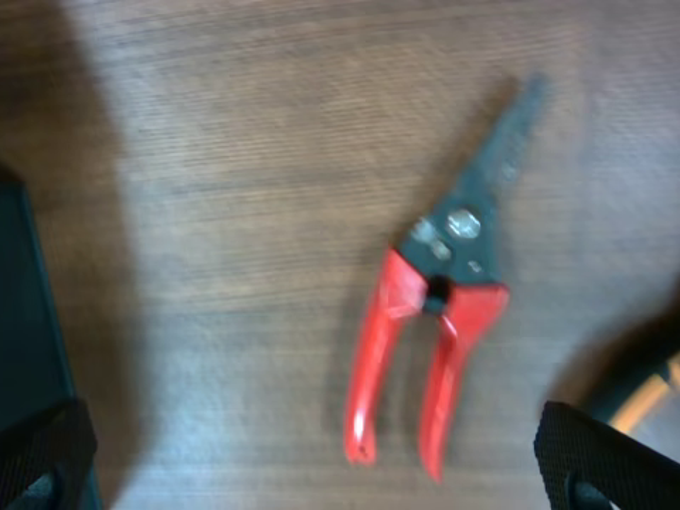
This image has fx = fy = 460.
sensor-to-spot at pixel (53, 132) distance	19 centimetres
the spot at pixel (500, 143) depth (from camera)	17 centimetres
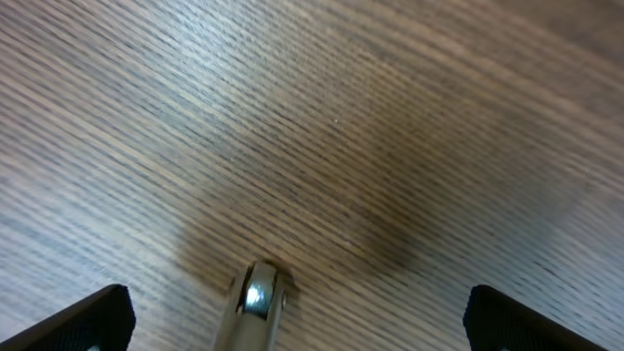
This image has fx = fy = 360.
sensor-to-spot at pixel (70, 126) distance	11 centimetres
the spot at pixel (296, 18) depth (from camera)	10 centimetres
